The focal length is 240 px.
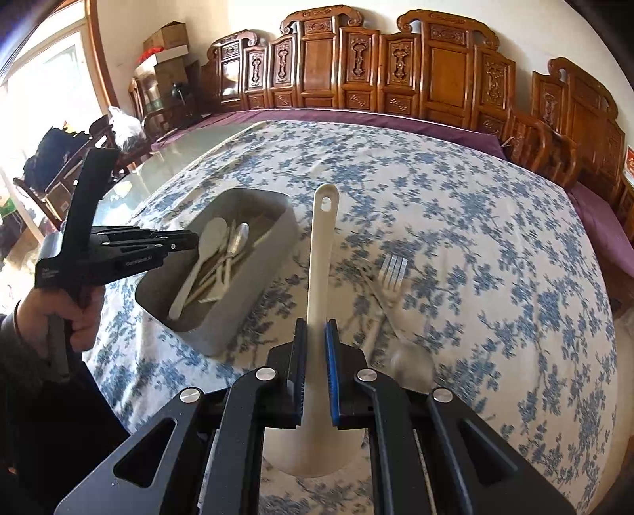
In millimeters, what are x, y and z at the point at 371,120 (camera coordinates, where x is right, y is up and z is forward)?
(253, 670, 950)

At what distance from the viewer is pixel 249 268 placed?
0.763ft

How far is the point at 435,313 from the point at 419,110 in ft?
3.833

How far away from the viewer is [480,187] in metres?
0.370

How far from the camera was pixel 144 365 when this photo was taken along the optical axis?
216 millimetres

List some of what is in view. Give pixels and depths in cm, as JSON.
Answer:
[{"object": "white plastic spoon", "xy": [206, 250], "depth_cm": 30.6}, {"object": "metal fork", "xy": [390, 273], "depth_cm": 26.9}, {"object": "grey metal tray", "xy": [277, 242], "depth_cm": 27.2}, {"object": "metal spoon", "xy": [412, 361], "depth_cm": 20.2}, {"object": "white rice paddle", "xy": [321, 254], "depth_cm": 14.3}]

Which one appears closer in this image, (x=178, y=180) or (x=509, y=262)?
(x=509, y=262)

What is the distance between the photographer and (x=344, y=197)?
37.1 centimetres

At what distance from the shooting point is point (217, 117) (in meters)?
1.386

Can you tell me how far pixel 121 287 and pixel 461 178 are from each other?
25.06 inches

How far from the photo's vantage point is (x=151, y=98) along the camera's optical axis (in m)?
1.240

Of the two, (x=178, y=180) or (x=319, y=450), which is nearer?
(x=319, y=450)

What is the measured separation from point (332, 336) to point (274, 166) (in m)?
0.446

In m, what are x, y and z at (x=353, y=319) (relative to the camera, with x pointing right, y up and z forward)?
(0.038, -0.052, 0.239)

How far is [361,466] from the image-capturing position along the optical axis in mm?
148

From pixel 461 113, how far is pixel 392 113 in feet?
1.196

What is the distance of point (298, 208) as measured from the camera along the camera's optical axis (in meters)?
0.364

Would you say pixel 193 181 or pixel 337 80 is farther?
pixel 337 80
